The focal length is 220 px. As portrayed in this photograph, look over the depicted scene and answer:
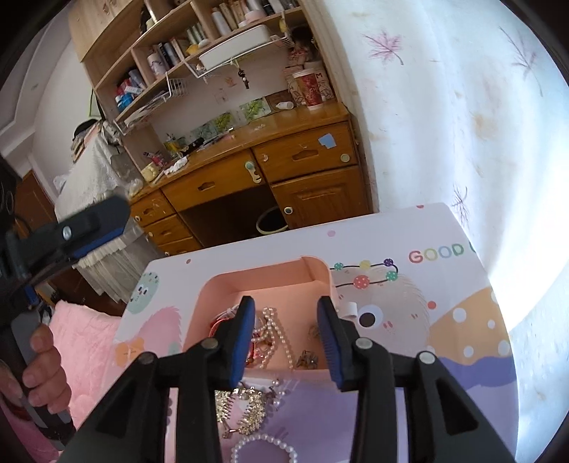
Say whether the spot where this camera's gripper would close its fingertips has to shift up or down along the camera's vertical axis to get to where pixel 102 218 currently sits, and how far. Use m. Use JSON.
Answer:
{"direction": "up", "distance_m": 0.051}

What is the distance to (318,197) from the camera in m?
0.796

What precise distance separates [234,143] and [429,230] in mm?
711

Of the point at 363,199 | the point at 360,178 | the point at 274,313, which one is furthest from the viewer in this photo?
the point at 363,199

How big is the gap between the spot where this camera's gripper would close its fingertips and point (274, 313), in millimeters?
146

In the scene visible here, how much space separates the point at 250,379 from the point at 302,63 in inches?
45.11

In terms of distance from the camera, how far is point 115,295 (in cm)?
151.2

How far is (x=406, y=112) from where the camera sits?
254mm

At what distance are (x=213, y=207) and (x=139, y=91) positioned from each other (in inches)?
33.63

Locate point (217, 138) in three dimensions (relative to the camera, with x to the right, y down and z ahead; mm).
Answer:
(-343, -542, 968)

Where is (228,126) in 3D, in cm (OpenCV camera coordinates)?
(-34.1, -70.7, 112.7)

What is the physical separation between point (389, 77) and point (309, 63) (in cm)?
78.9

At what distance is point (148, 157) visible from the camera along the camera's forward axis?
3.603ft

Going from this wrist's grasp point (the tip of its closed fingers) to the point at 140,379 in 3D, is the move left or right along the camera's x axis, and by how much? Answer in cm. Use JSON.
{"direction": "left", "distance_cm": 5.2}

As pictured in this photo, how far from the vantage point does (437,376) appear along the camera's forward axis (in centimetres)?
5.3

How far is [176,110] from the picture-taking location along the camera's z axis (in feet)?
3.423

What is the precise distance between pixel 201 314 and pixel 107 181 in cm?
126.0

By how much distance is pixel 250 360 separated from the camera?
22.6cm

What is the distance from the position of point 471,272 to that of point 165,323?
469 mm

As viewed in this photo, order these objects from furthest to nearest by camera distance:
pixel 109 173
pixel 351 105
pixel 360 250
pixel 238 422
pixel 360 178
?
pixel 109 173 > pixel 360 178 > pixel 351 105 > pixel 360 250 > pixel 238 422

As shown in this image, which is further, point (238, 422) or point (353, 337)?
point (238, 422)

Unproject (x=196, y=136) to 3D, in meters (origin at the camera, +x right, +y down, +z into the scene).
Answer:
(-0.565, -0.690, 1.179)

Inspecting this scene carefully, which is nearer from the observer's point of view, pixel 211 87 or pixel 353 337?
pixel 353 337

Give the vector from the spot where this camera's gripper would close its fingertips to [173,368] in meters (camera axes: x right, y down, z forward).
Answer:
(-0.045, 0.011, -0.062)

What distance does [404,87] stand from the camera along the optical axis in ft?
0.742

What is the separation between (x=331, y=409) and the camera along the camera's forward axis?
16.3 centimetres
